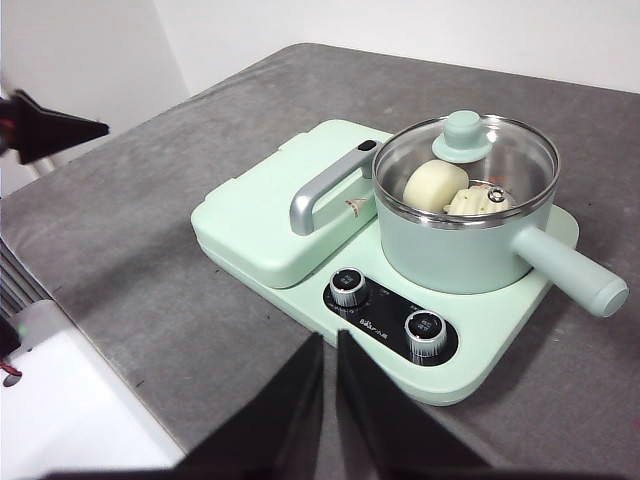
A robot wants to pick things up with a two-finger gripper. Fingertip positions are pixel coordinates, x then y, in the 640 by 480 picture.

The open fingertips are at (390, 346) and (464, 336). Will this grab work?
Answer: Yes

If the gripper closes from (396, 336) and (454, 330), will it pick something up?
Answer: Yes

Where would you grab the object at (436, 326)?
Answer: [[392, 335], [461, 338]]

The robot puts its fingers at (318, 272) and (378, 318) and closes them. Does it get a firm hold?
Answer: Yes

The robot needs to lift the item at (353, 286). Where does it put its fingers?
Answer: [[334, 268], [361, 319]]

